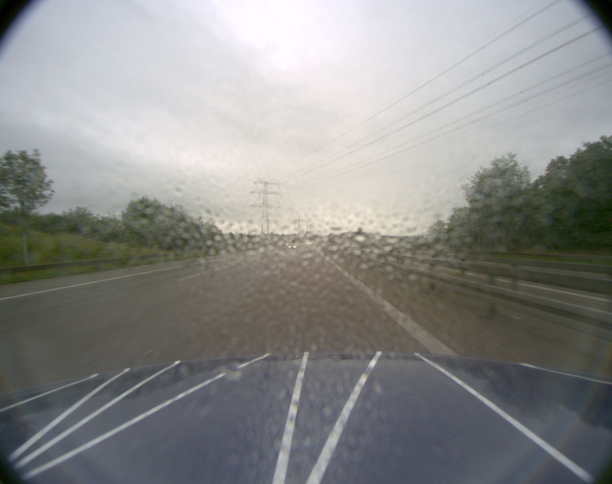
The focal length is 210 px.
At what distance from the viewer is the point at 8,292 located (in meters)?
8.75

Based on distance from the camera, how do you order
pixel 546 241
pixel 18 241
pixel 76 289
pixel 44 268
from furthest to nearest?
pixel 546 241 → pixel 18 241 → pixel 44 268 → pixel 76 289

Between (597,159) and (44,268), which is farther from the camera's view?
(597,159)

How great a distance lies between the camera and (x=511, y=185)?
3003 centimetres

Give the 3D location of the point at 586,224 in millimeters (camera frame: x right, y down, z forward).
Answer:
(27353, -1961, 21014)

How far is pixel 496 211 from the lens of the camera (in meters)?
30.2

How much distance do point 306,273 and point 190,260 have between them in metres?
17.3

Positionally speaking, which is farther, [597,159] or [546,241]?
[546,241]

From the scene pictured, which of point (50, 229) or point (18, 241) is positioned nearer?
point (18, 241)

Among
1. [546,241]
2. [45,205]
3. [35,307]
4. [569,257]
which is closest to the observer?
[35,307]

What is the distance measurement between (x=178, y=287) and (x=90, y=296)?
107 inches

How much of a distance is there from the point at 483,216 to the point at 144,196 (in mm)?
53114

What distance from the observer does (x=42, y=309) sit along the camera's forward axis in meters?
6.05

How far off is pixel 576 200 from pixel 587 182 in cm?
173

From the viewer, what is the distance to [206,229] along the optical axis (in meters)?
37.8

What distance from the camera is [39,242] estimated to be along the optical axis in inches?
629

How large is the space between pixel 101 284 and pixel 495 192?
43.5m

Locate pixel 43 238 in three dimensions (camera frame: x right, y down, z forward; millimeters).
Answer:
(-20567, -474, 16740)

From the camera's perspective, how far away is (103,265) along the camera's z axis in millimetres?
17502

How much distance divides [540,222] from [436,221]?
22083 mm

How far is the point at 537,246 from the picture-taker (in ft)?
89.4

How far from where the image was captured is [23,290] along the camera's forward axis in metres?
9.02

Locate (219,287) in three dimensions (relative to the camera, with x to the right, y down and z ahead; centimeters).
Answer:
(-343, 168, 841)
